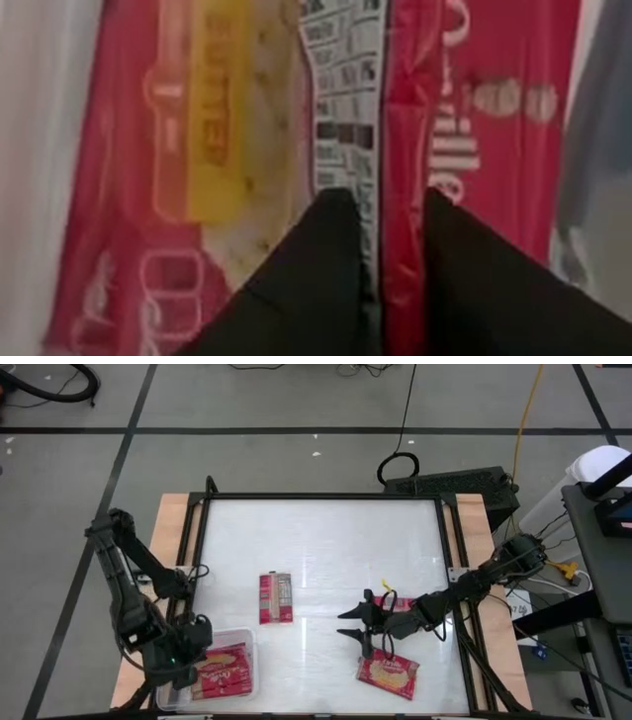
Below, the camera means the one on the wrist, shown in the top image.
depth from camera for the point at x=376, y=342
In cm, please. The depth is 8.1cm.
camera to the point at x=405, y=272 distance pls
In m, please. Roughly 0.083m from the viewpoint.
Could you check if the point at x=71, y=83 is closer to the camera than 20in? yes
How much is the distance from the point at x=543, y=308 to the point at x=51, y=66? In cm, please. They're about 21.6cm apart.
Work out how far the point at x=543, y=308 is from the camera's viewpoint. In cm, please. Around 7.0cm.
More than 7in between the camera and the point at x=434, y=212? no
